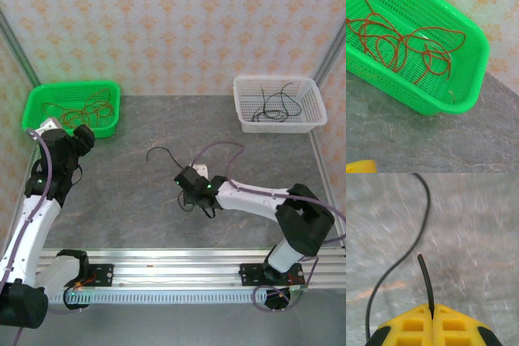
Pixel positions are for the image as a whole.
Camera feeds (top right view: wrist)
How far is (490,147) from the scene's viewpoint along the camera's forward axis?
0.455m

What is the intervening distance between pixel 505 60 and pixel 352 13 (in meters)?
0.377

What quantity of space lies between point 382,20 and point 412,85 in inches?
9.69

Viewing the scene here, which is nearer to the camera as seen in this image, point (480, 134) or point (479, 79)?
point (479, 79)

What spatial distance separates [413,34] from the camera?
52.1 cm

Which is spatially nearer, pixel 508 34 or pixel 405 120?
pixel 405 120

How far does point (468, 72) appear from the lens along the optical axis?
448mm

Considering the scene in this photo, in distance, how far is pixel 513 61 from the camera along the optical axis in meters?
0.542

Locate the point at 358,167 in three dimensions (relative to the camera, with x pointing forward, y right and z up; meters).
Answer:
(0.084, -0.028, -0.031)

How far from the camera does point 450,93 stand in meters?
0.442

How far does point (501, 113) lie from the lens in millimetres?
525

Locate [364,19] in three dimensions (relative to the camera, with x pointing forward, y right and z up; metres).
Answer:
(0.471, -0.143, 0.141)

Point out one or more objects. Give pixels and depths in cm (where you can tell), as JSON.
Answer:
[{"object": "green basket", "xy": [465, 104], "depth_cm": 35.3}, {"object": "red cables", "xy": [401, 39]}]

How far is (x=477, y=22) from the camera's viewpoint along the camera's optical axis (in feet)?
1.683

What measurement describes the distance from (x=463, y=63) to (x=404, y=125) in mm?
212

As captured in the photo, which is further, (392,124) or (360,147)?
(392,124)

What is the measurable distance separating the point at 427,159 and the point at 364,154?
4.16 inches

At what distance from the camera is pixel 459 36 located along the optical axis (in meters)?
0.513
